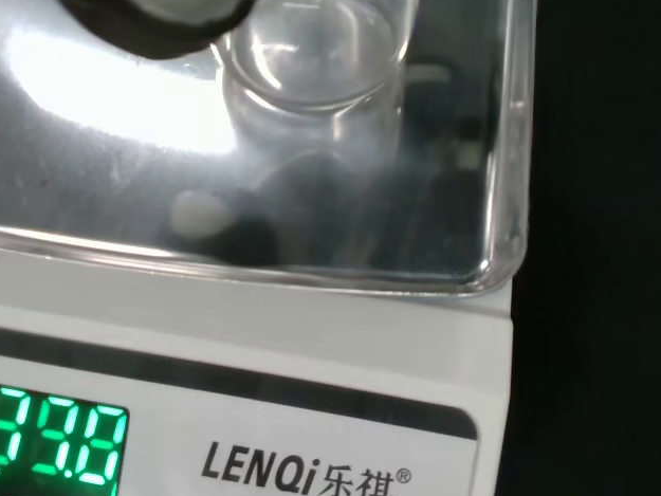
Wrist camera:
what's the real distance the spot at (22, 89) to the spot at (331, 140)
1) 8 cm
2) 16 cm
1
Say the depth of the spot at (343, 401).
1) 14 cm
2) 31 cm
1
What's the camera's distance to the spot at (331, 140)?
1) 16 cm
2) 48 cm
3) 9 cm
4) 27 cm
1
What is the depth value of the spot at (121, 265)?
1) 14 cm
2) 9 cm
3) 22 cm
1
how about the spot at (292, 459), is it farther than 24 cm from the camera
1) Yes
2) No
2
